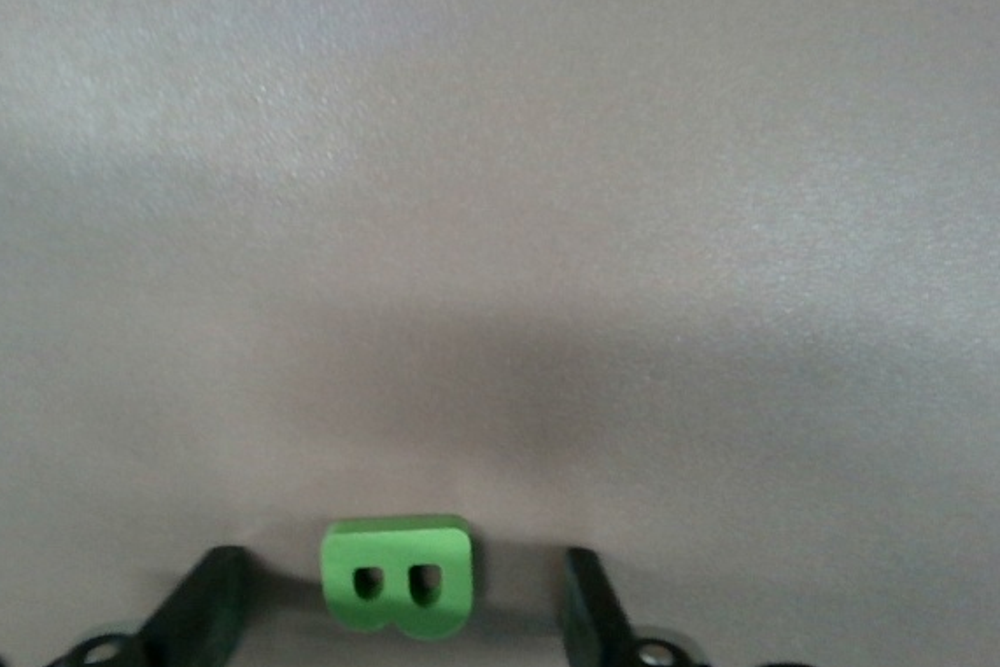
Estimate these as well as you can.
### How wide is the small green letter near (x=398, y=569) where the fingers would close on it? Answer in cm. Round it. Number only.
3

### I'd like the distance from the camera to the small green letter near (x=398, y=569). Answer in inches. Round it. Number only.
5

